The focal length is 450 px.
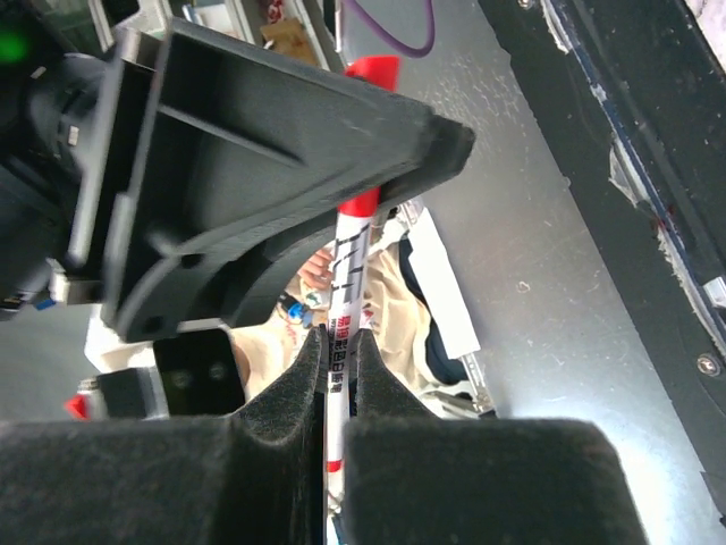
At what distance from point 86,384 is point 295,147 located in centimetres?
13.9

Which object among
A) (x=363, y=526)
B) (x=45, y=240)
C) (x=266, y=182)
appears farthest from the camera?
(x=45, y=240)

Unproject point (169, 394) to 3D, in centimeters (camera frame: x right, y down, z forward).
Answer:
(-8.2, 4.9, 18.4)

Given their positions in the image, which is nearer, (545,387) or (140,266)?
(140,266)

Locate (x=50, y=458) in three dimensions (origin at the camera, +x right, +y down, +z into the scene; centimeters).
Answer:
(-2.5, 1.5, 3.5)

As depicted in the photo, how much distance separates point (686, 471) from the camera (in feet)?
0.93

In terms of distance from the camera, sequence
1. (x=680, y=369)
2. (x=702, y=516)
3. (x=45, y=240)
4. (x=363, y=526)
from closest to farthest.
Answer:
(x=363, y=526) → (x=45, y=240) → (x=680, y=369) → (x=702, y=516)

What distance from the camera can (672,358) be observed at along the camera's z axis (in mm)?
262

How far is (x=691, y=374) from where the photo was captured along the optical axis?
0.25m

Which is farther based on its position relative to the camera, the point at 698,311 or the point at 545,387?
the point at 545,387

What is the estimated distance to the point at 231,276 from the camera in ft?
0.56

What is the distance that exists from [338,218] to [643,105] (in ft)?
0.63

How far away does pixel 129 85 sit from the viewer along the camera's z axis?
0.431 ft

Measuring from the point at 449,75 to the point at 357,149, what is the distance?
0.36 metres

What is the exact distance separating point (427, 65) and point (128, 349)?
16.12 inches

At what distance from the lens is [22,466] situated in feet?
0.11

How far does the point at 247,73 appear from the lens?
0.12 m

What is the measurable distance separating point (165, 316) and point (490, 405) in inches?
23.72

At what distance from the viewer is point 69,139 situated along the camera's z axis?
170mm

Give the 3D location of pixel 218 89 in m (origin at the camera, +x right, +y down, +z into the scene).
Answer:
(-0.044, -0.055, 0.130)

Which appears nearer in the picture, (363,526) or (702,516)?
(363,526)

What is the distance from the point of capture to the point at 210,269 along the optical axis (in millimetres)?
141

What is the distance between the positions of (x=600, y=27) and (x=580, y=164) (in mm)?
80
